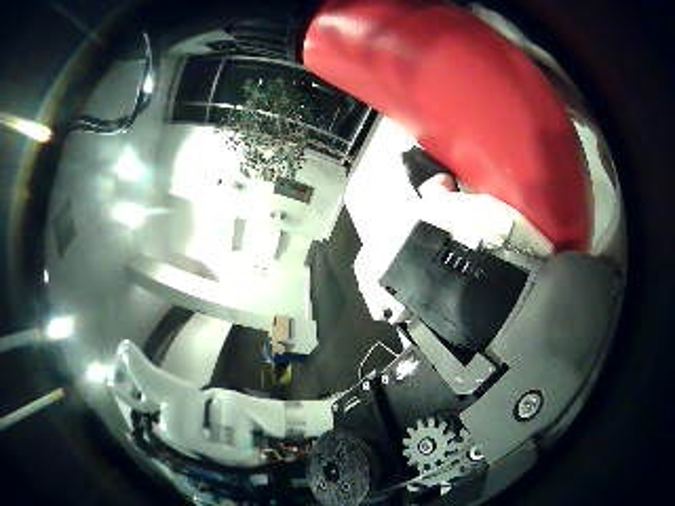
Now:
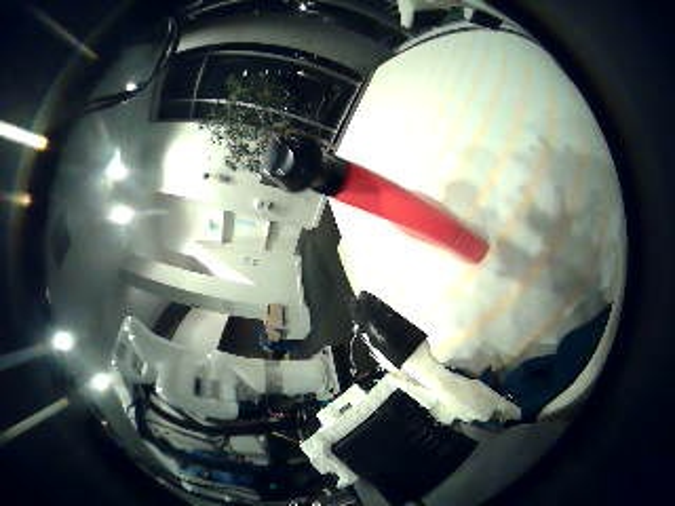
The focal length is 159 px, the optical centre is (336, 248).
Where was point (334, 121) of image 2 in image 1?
[349, 133]
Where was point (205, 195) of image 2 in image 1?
[217, 200]
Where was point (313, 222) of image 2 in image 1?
[324, 234]
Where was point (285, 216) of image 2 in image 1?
[297, 226]
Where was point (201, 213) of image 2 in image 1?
[211, 219]
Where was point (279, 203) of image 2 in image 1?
[291, 213]
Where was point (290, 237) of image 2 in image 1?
[300, 248]
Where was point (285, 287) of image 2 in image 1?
[293, 299]
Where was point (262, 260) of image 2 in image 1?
[271, 270]
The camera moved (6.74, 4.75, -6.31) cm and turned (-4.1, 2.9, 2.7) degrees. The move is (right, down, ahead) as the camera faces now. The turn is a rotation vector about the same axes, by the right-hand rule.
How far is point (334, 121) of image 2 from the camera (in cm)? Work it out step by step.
Same point in image 1: (349, 133)
Lens distortion: too large to triangulate
Depth ≈ 314.6 cm
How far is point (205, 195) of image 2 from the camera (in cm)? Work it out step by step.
Same point in image 1: (217, 200)
Lens distortion: too large to triangulate
Depth ≈ 256.7 cm
